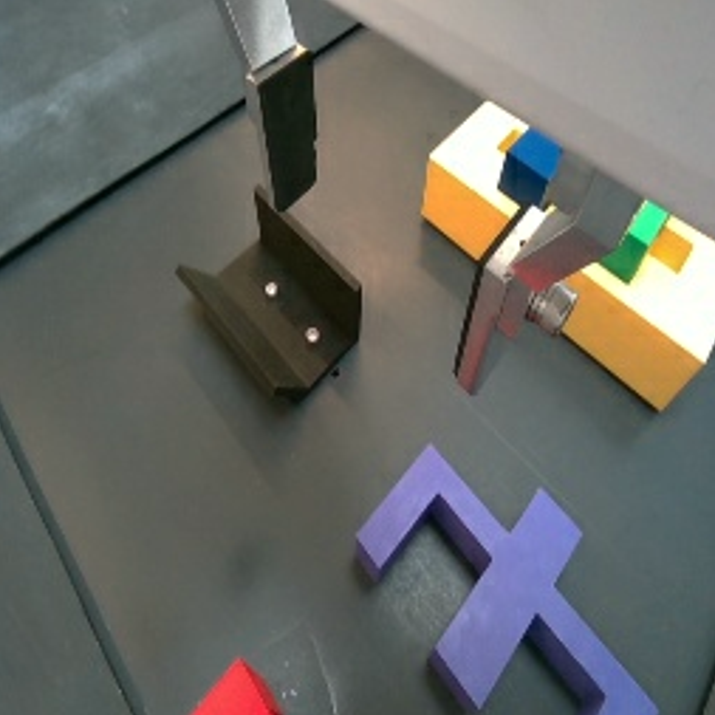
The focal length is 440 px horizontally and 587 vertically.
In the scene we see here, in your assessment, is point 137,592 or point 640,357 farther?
point 640,357

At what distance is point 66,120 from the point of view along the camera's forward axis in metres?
0.405

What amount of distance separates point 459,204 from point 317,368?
163 millimetres

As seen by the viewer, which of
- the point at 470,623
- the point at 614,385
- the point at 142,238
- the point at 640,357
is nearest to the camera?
the point at 470,623

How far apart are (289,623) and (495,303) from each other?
21.6cm

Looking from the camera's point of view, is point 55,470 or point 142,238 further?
point 142,238

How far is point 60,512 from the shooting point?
0.294 meters

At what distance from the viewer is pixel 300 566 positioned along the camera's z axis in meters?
0.283

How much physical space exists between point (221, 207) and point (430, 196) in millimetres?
199

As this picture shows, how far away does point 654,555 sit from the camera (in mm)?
290

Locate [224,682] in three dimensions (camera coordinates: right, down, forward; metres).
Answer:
(-0.059, 0.109, 0.195)

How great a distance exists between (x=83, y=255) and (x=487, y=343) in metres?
0.399

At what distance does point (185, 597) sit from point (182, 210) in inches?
10.69

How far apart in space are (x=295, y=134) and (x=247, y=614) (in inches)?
8.41

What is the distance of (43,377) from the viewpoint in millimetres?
340

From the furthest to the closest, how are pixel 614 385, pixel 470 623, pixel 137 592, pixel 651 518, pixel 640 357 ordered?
pixel 614 385 > pixel 640 357 > pixel 651 518 > pixel 137 592 > pixel 470 623

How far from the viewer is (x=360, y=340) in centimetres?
36.1

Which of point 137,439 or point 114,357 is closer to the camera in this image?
point 137,439

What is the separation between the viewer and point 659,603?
27.8 cm

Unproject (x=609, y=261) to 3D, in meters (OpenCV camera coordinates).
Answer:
(0.183, -0.052, 0.321)

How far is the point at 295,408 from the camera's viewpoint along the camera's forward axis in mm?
332

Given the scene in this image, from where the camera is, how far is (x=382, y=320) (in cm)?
36.9

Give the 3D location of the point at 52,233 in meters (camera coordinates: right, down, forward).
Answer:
(-0.287, -0.088, 0.406)
